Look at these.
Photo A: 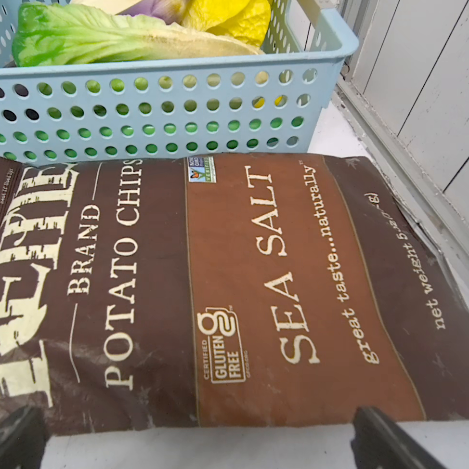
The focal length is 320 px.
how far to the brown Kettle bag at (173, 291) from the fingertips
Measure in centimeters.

around 7.4 cm

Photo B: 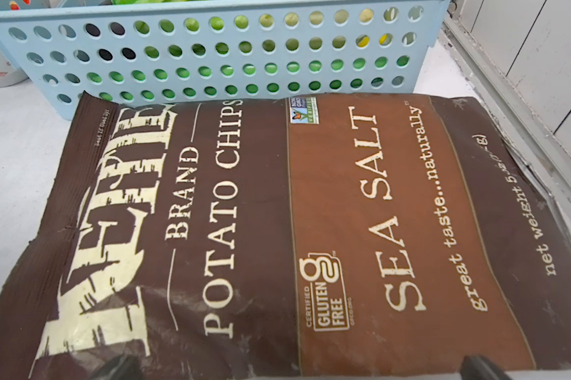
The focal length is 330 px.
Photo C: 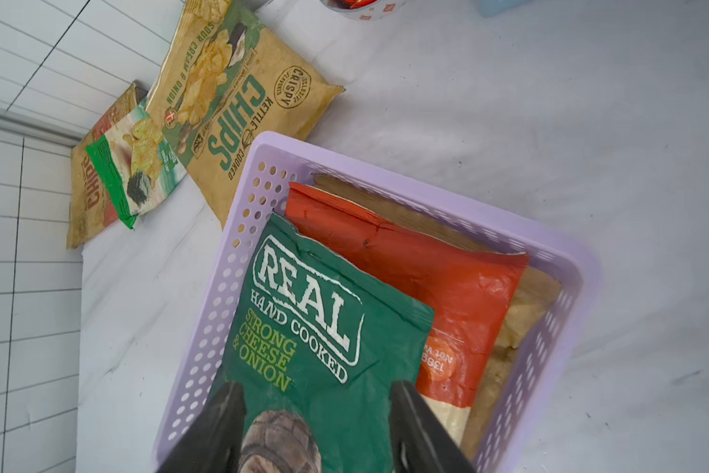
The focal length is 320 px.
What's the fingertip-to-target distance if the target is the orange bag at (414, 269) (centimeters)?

around 13.9 cm

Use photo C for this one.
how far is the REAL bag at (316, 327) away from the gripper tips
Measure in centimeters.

around 14.6 cm

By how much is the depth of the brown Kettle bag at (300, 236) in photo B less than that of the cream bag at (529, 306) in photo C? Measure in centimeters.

3.8 cm

